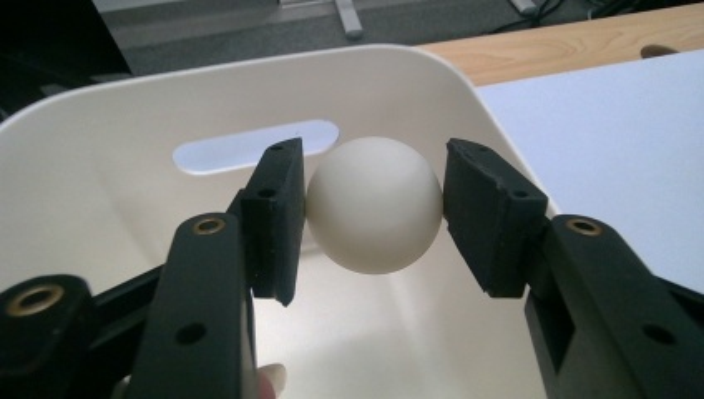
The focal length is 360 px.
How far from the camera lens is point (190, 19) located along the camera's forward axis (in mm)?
1570

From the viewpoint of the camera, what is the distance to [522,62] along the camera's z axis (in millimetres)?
413

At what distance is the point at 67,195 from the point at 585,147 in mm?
372

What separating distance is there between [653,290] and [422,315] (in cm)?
17.6

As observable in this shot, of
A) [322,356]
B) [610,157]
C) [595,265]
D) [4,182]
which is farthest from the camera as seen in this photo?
[610,157]

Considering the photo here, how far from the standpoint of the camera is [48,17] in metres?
1.02

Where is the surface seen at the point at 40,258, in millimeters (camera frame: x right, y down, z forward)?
(-133, 25, 153)

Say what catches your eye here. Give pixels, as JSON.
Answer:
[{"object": "white ball", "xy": [374, 203]}]

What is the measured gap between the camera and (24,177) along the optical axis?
0.452ft

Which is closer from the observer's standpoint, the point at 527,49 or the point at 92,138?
the point at 92,138

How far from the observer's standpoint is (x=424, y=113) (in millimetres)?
164

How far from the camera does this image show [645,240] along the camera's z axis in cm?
26.9

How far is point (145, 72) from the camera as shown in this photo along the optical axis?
139.8 centimetres

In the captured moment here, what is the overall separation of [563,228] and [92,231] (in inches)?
7.71

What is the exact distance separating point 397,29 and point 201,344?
171.1 cm

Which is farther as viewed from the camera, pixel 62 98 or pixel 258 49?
pixel 258 49

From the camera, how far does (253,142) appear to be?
0.31m

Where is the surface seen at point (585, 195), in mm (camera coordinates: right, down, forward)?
(190, -3, 291)
